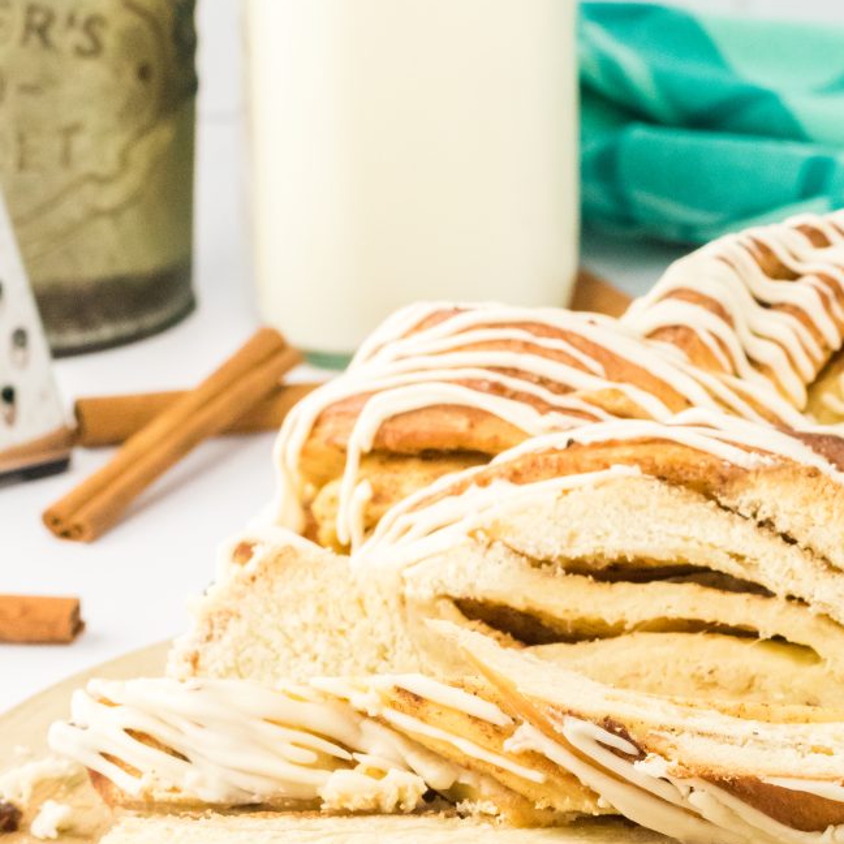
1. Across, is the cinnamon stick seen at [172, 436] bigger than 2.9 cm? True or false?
false
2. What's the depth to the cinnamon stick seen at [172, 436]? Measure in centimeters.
85.9 cm
